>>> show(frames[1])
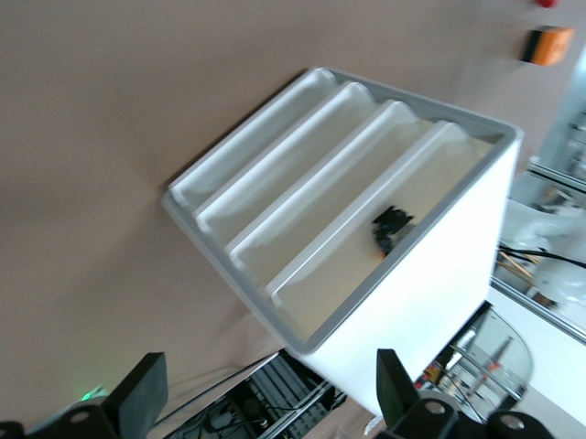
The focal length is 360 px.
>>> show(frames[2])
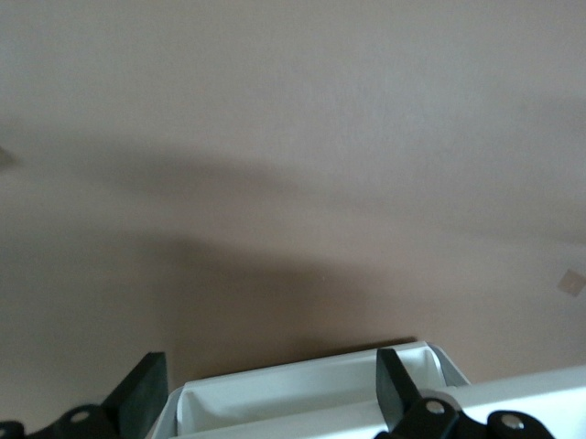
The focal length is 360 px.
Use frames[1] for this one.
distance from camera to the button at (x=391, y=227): 360 mm
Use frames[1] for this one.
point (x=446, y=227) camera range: 305 mm
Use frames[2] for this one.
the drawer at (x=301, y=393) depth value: 353 mm
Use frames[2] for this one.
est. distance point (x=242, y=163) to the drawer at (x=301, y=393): 233 mm
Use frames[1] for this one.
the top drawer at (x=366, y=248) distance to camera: 373 mm
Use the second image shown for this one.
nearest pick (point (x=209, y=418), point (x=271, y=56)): point (x=271, y=56)
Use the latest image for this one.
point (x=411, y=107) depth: 316 mm
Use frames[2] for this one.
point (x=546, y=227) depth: 357 mm
